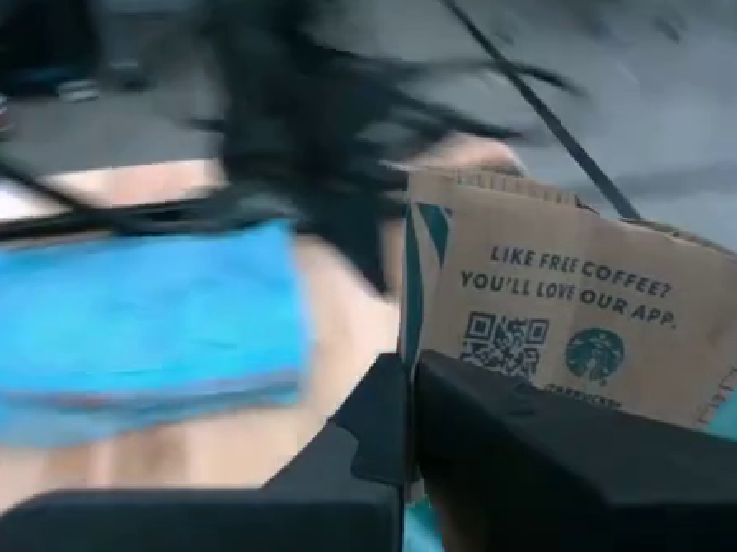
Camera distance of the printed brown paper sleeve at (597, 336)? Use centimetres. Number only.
11.8

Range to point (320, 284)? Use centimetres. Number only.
63.4

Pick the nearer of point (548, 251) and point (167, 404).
point (548, 251)

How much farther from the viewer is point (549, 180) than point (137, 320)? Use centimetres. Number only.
151.6

